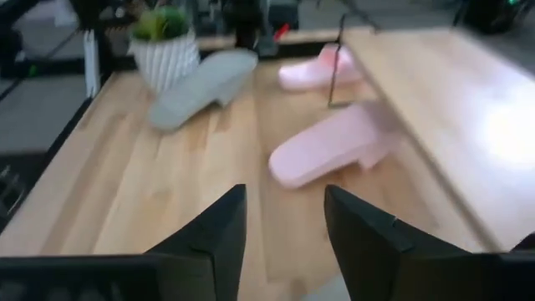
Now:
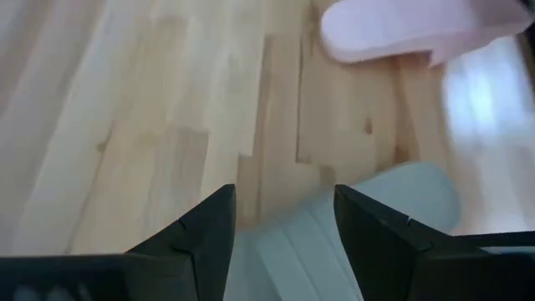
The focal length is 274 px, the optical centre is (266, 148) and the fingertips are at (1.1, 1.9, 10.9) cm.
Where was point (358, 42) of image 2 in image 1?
[297, 170]
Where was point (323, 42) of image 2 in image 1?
[274, 177]
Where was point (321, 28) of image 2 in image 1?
[270, 168]
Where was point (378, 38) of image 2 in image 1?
[310, 163]
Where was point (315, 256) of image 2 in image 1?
out of view
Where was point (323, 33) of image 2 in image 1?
[272, 171]
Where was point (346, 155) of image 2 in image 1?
[311, 263]
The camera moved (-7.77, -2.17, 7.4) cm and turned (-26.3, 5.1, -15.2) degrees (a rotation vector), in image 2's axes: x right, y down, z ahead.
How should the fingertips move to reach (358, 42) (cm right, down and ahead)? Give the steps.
Match in image 1: (297, 170)
Lens distortion: small
With the camera's turn undone = (297, 170) rotated by (26.3, -5.1, 15.2) degrees = (284, 45)
Parallax in x = 284 - 358 = -74 px
Pixels from centre = 284 - 266 = 18 px
Depth = (focal length × move right - pixels from centre × move ahead) / parallax = (274 × (-7.77) - 18 × 7.4) / (-74) = (-2128.98 - 133.2) / (-74) = -2262.18 / (-74) = 30.6 cm
Right of the camera = (x - centre x) × depth / focal length = (358 - 266) × 30.6 / 274 = 10.3 cm
Down from the camera = (y - centre y) × depth / focal length = (42 - 148) × 30.6 / 274 = -11.8 cm
Offset = (right, down, depth) - fingertips = (10.3, -11.8, 30.6) - (1.1, 1.9, 10.9) = (9.2, -13.7, 19.7) cm
If I closed now, would that point be between the fingertips? no
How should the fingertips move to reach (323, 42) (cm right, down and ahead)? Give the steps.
Match in image 1: (274, 177)
Lens distortion: small
With the camera's turn undone = (274, 177) rotated by (26.3, -5.1, 15.2) degrees = (258, 46)
Parallax in x = 258 - 323 = -65 px
Pixels from centre = 258 - 266 = -8 px
Depth = (focal length × move right - pixels from centre × move ahead) / parallax = (274 × (-7.77) - (-8) × 7.4) / (-65) = (-2128.98 - (-59.2)) / (-65) = -2069.78 / (-65) = 31.8 cm
Right of the camera ≈ 6.8 cm
Down from the camera ≈ -12.4 cm
Offset = (right, down, depth) - fingertips = (6.8, -12.4, 31.8) - (1.1, 1.9, 10.9) = (5.7, -14.3, 20.9) cm
If I closed now, would that point be between the fingertips? no
